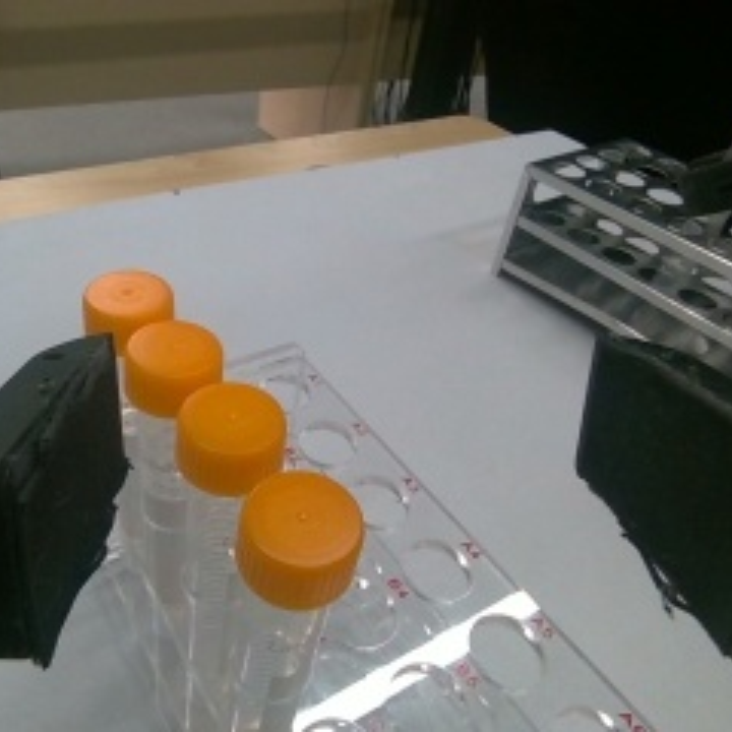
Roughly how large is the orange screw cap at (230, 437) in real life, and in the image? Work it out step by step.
Actual span ~ 2.1 cm
Edge pixels: (230, 385), (230, 495)
Span in the image = 495 - 385 = 110 px
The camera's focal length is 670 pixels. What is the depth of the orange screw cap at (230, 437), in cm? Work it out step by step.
Depth = focal length * actual span / span in the image = 670 * 2.1 / 110 = 12.8 cm
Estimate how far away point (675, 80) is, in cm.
110.2
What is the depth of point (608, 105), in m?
1.238
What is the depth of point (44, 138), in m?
2.144
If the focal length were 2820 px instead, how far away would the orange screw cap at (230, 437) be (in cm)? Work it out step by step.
Depth = focal length * actual span / span in the image = 2820 * 2.1 / 110 = 53.8 cm
